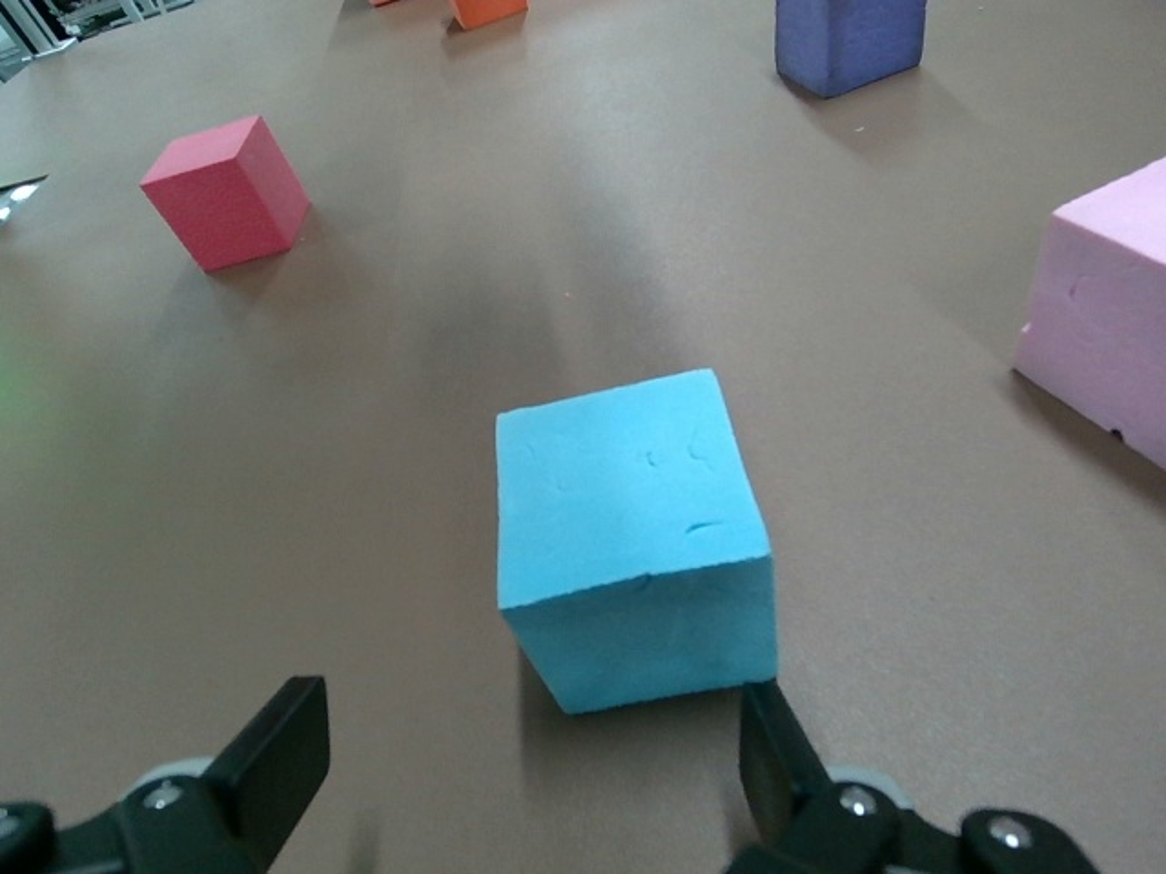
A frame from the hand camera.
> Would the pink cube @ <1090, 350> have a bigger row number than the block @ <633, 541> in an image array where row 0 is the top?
No
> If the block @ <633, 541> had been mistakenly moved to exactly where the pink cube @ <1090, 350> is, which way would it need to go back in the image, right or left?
Left
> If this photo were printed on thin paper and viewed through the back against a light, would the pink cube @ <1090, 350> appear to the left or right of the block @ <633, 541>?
Left
